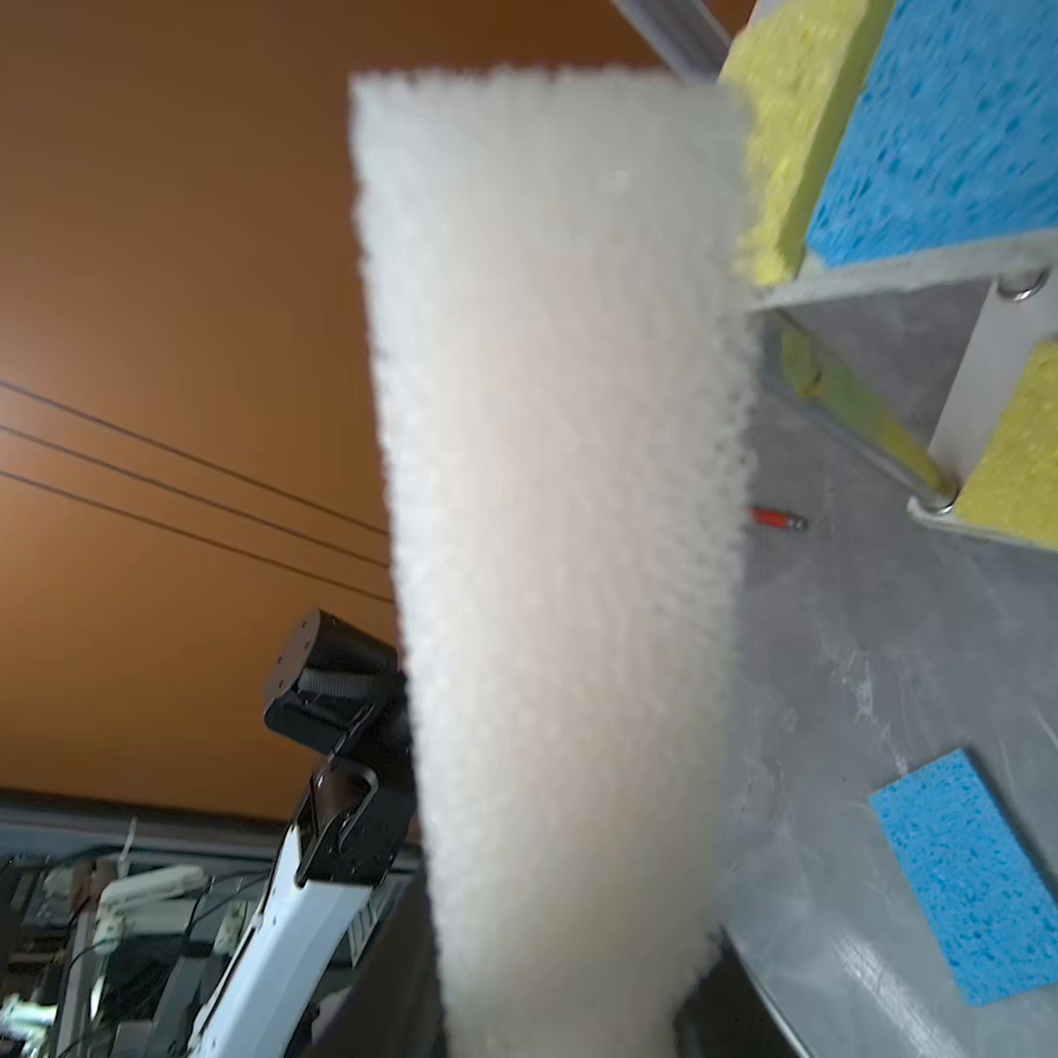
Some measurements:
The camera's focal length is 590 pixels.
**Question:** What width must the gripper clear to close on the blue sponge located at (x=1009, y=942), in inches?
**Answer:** 2.9 in

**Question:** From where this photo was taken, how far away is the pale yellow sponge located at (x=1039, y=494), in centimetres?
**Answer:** 36.5 cm

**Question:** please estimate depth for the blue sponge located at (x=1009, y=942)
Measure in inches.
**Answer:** 14.1 in

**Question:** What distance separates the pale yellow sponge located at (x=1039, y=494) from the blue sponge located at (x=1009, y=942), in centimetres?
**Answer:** 25.5 cm

